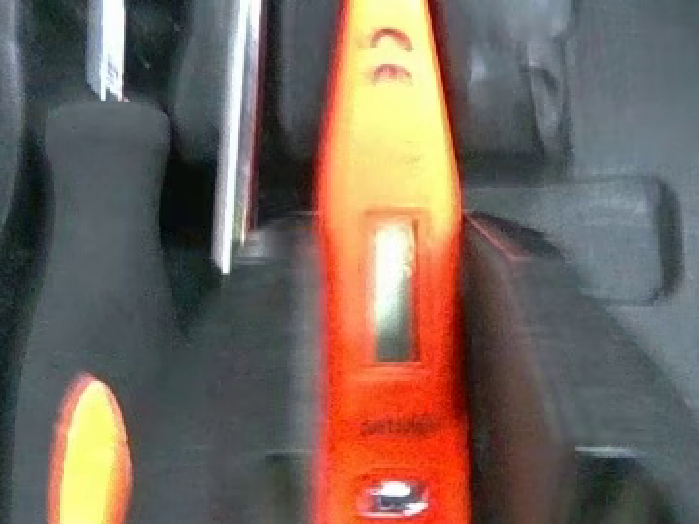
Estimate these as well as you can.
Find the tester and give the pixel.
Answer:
(376,292)
